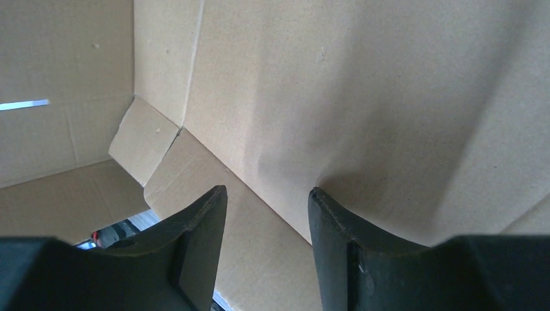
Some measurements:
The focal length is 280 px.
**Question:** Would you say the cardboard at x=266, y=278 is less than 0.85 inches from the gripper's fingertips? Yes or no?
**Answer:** No

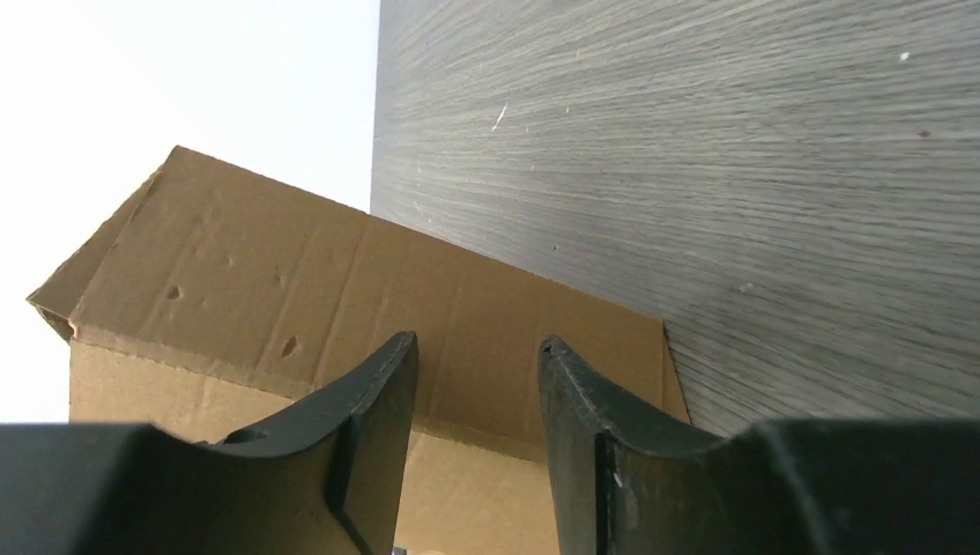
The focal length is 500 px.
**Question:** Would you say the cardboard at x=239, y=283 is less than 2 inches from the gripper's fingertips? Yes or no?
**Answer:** No

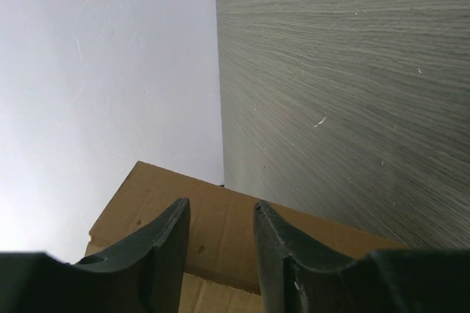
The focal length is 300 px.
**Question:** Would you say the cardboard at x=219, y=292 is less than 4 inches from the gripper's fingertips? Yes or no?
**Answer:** Yes

